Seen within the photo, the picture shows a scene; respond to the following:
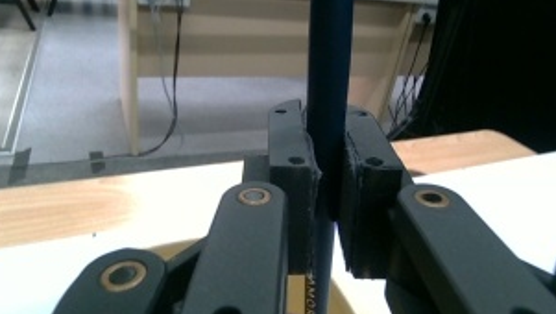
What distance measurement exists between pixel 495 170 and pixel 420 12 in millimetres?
1413

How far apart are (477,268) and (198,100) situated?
215.7 cm

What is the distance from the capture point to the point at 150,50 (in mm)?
1423

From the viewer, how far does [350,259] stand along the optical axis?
8.9 cm

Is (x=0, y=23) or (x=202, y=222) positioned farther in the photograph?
(x=0, y=23)

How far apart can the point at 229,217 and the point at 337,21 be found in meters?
0.047

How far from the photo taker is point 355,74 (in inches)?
71.50

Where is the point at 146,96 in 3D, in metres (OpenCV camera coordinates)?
(-0.689, -0.317, 2.090)

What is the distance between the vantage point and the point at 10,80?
2086mm

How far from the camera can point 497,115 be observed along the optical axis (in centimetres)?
127.1

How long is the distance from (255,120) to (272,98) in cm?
30.8

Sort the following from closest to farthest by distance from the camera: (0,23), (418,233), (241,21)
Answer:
1. (418,233)
2. (241,21)
3. (0,23)

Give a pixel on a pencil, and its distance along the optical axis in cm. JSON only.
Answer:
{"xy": [329, 50], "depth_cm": 8.7}

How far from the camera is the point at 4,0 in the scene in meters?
2.659

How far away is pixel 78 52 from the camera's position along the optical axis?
255.6cm

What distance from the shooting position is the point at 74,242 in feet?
0.972

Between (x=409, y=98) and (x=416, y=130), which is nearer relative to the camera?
(x=416, y=130)

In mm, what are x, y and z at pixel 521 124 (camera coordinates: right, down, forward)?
(725, -97, 1183)
